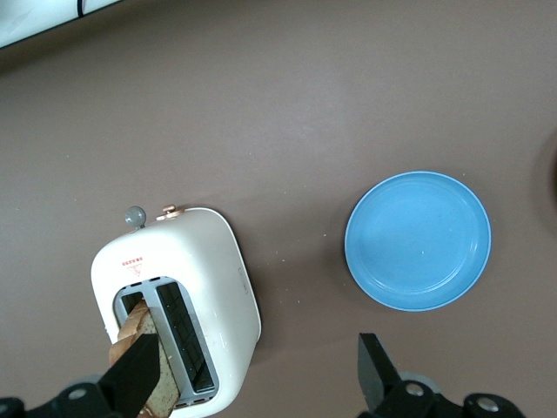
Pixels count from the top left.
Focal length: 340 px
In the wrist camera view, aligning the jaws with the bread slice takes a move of 10.9 centimeters to the left and 14.2 centimeters down.
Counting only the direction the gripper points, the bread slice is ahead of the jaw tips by 16.8 centimeters.
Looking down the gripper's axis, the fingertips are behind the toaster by 18.4 centimeters.
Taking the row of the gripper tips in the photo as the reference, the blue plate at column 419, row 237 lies above it.
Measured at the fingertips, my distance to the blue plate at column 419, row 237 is 38.0 centimeters.
